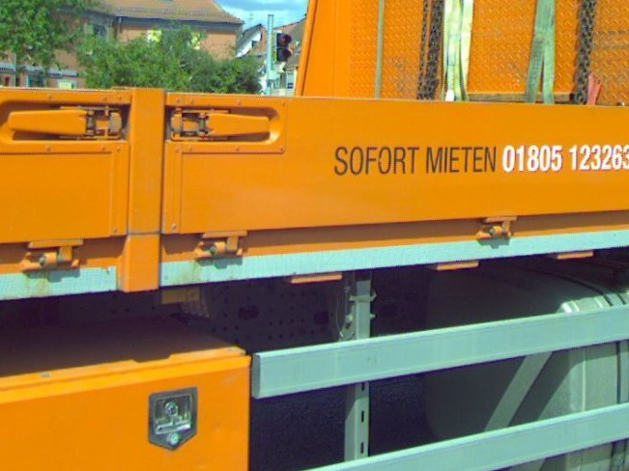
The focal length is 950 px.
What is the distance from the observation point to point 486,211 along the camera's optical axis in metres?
2.63

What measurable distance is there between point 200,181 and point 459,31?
9.00ft

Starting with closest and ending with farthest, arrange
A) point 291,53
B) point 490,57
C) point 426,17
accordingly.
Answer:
point 490,57 → point 426,17 → point 291,53

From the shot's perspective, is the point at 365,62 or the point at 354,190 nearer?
the point at 354,190

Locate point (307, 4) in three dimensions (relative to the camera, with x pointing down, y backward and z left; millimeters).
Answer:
(-1238, -5220, 31)

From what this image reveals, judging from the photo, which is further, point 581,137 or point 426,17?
point 426,17

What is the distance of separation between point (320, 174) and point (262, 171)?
0.17 meters

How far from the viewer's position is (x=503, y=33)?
4372 millimetres

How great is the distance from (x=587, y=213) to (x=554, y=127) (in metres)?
0.32

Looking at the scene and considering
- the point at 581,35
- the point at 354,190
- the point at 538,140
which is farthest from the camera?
the point at 581,35

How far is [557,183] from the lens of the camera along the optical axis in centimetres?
280

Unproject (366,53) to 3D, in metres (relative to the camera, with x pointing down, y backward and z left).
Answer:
(-0.96, -5.18, -0.29)

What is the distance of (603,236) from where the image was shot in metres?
3.03

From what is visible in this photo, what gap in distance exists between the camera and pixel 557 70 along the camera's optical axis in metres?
4.15

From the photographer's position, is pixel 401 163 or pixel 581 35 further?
pixel 581 35

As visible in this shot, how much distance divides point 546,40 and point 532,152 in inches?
63.3

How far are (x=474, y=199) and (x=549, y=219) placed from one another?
322mm

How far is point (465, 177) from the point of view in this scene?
2.58m

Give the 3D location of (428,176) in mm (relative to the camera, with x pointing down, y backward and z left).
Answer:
(-151, -2511, -297)

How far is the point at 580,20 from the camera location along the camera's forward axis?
400 cm

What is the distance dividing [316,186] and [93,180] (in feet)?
1.96

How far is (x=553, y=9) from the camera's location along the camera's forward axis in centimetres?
411

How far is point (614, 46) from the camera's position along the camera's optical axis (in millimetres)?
3857
